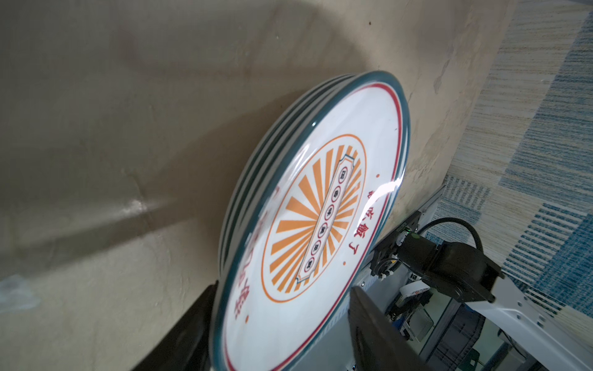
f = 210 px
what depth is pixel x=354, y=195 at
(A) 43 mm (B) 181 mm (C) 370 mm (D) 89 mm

B

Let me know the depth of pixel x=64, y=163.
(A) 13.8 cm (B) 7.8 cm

B

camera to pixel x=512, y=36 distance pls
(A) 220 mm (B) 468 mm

B

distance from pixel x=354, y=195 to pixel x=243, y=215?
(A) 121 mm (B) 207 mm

A

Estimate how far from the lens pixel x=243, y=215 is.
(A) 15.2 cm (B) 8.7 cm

B

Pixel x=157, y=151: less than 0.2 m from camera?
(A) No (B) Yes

B

